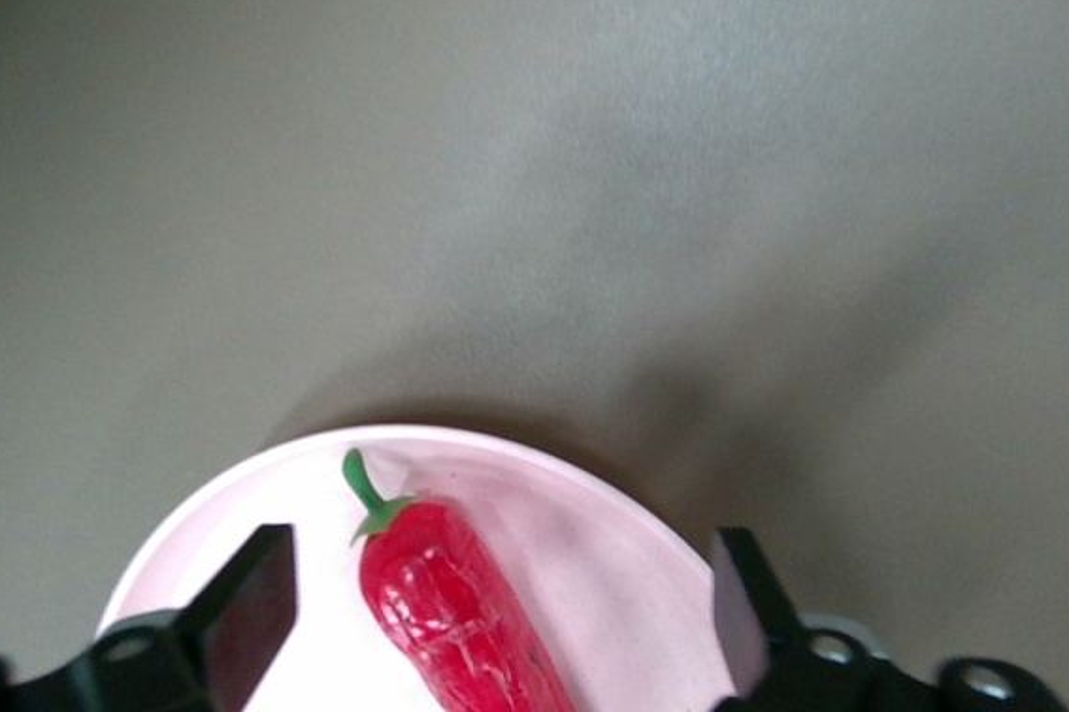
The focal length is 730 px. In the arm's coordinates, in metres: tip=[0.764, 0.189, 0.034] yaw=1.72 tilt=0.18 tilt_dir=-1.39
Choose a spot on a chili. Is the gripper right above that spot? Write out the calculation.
Chili: at (451, 611)
Going straight down, the gripper lands at: (534, 494)
Error right in the picture: about -0.019 m
Error up in the picture: about -0.024 m
Picture right, in the arm's axes = (cos(yaw), sin(yaw)) = (cos(1.72), sin(1.72)) = (-0.149, 0.989)
Picture up, in the arm's axes = (-sin(yaw), cos(yaw)) = (-0.989, -0.149)
Move = error right * picture right + error up * picture up = -0.019 * (-0.149, 0.989) + (-0.024) * (-0.989, -0.149) = (0.027, -0.015) m
Goal = tip + move = (0.764, 0.189) + (0.027, -0.015) = (0.791, 0.174) m
Distance to move = sqrt(0.027^2 + (-0.015)^2) = 0.031 m
Lined up (within 0.02 m)? 0.031 >= 0.02, so no
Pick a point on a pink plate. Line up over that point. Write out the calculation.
Pink plate: at (626, 535)
Going straight down, the gripper lands at: (534, 494)
Error right in the picture: about 0.024 m
Error up in the picture: about -0.009 m
Picture right, in the arm's axes = (cos(yaw), sin(yaw)) = (cos(1.72), sin(1.72)) = (-0.149, 0.989)
Picture up, in the arm's axes = (-sin(yaw), cos(yaw)) = (-0.989, -0.149)
Move = error right * picture right + error up * picture up = 0.024 * (-0.149, 0.989) + (-0.009) * (-0.989, -0.149) = (0.005, 0.025) m
Goal = tip + move = (0.764, 0.189) + (0.005, 0.025) = (0.769, 0.214) m
Distance to move = sqrt(0.005^2 + 0.025^2) = 0.025 m
Lined up before the move (within 0.02 m)? 0.025 >= 0.02, so no
